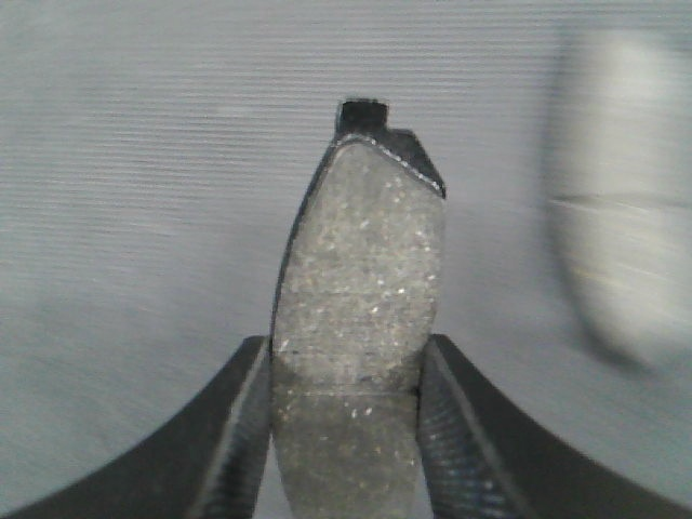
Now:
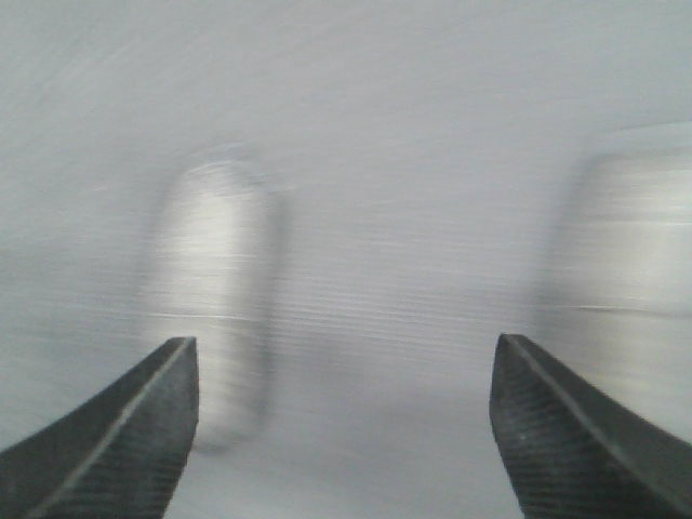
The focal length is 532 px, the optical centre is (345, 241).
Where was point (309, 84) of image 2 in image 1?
out of view
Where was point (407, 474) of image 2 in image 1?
hidden
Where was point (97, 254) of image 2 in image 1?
[126, 182]
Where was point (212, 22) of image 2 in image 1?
out of view
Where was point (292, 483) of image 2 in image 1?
hidden
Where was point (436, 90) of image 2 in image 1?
out of view
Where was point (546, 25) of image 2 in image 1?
out of view
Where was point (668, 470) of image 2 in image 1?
on the gripper
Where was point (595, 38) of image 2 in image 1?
out of view
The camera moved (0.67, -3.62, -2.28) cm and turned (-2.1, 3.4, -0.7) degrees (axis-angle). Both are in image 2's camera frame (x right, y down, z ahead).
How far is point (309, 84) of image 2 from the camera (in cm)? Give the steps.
In image 1: out of view, so can't triangulate
Estimated depth ~ 20.6 cm
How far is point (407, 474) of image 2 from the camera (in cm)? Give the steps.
In image 1: hidden, so can't triangulate
Estimated depth ~ 22.0 cm
